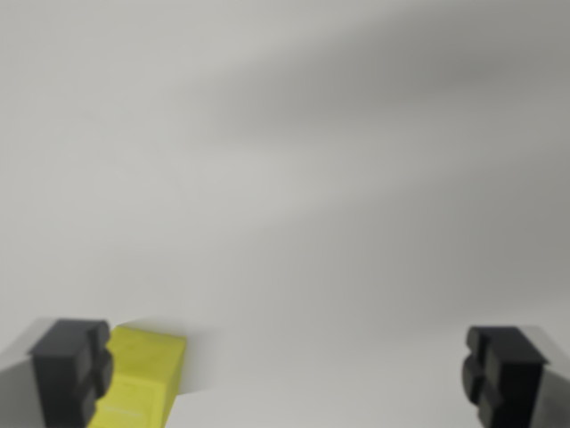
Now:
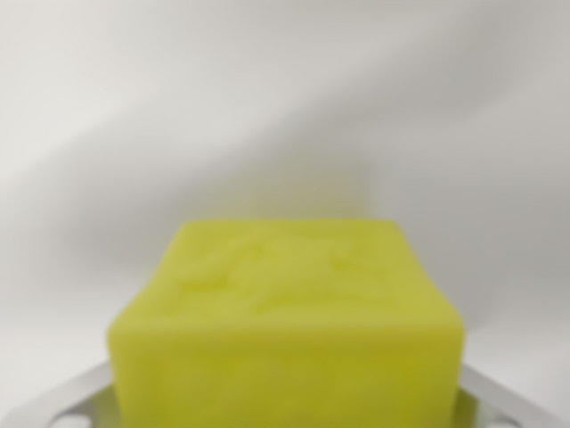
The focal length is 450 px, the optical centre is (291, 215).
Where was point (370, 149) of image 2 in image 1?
[182, 320]
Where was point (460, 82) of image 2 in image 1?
[214, 306]
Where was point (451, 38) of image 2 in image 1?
[212, 293]
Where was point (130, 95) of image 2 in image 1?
[100, 287]
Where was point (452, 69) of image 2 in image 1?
[212, 302]
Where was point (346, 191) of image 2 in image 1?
[172, 331]
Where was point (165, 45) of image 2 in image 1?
[115, 275]
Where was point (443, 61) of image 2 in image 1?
[208, 298]
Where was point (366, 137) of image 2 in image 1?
[180, 316]
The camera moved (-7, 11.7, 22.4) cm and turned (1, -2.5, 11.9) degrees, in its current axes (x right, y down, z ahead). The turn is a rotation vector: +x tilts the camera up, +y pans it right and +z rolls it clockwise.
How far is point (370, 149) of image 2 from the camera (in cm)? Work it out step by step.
Same point in image 1: (182, 320)
Lens distortion: small
Corrected for the turn = (182, 320) rotated by (-1, 2.5, -11.9) degrees = (227, 345)
Disparity in y = 345 - 149 = 196 px
Pixels from centre = 345 - 215 = 130 px
Depth = (focal length * move down - pixels from centre * move ahead) / disparity = (450 * 11.7 - 130 * 22.4) / 196 = (5265 - 2912) / 196 = 2353 / 196 = 12.0 cm
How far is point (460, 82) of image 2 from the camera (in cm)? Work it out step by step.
Same point in image 1: (214, 306)
Lens distortion: small
Corrected for the turn = (214, 306) rotated by (-1, 2.5, -11.9) degrees = (255, 326)
Disparity in y = 326 - 82 = 244 px
Pixels from centre = 326 - 215 = 111 px
Depth = (focal length * move down - pixels from centre * move ahead) / disparity = (450 * 11.7 - 111 * 22.4) / 244 = (5265 - 2486.4) / 244 = 2778.6 / 244 = 11.4 cm
